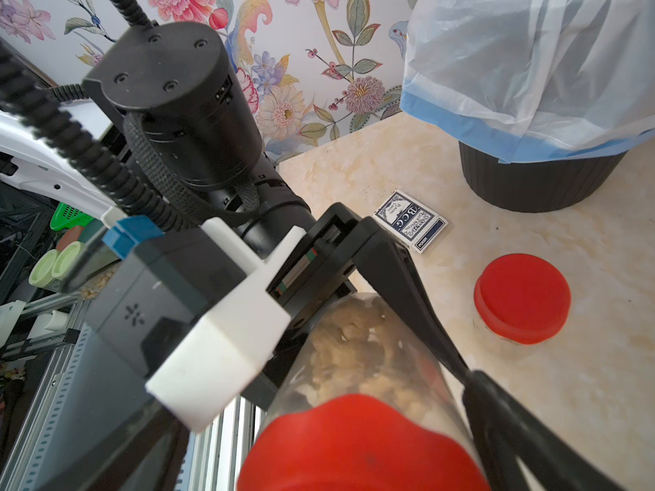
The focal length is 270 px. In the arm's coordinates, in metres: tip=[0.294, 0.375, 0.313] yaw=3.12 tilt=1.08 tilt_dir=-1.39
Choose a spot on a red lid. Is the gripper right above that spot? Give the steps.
Red lid: pixel (362, 442)
Going straight down, the gripper lands at: (331, 392)
Offset right in the picture ≈ 0.018 m
Offset up in the picture ≈ -0.013 m
Picture right, in the arm's axes = (cos(yaw), sin(yaw)) = (cos(3.12), sin(3.12)) = (-1.000, 0.022)
Picture up, in the arm's axes = (-sin(yaw), cos(yaw)) = (-0.022, -1.000)
Move = offset right × picture right + offset up × picture up = 0.018 × (-1.000, 0.022) + (-0.013) × (-0.022, -1.000) = (-0.018, 0.013) m
Target = tip + move = (0.294, 0.375) + (-0.018, 0.013) = (0.276, 0.388) m
Distance to move = √((-0.018)² + 0.013²) = 0.022 m
Lined up (within 0.02 m)? 0.022 ≥ 0.02, so no
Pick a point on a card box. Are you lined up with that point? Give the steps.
Card box: pixel (412, 221)
Going straight down, the gripper lands at: (331, 392)
Offset right in the picture ≈ 0.033 m
Offset up in the picture ≈ 0.250 m
Picture right, in the arm's axes = (cos(yaw), sin(yaw)) = (cos(3.12), sin(3.12)) = (-1.000, 0.022)
Picture up, in the arm's axes = (-sin(yaw), cos(yaw)) = (-0.022, -1.000)
Move = offset right × picture right + offset up × picture up = 0.033 × (-1.000, 0.022) + 0.250 × (-0.022, -1.000) = (-0.038, -0.249) m
Target = tip + move = (0.294, 0.375) + (-0.038, -0.249) = (0.256, 0.126) m
Distance to move = √((-0.038)² + (-0.249)²) = 0.252 m
Lined up (within 0.02 m)? 0.252 ≥ 0.02, so no
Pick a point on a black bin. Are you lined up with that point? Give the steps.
Black bin: pixel (532, 183)
Going straight down, the gripper lands at: (331, 392)
Offset right in the picture ≈ 0.180 m
Offset up in the picture ≈ 0.224 m
Picture right, in the arm's axes = (cos(yaw), sin(yaw)) = (cos(3.12), sin(3.12)) = (-1.000, 0.022)
Picture up, in the arm's axes = (-sin(yaw), cos(yaw)) = (-0.022, -1.000)
Move = offset right × picture right + offset up × picture up = 0.180 × (-1.000, 0.022) + 0.224 × (-0.022, -1.000) = (-0.185, -0.220) m
Target = tip + move = (0.294, 0.375) + (-0.185, -0.220) = (0.109, 0.155) m
Distance to move = √((-0.185)² + (-0.220)²) = 0.287 m
Lined up (within 0.02 m)? 0.287 ≥ 0.02, so no
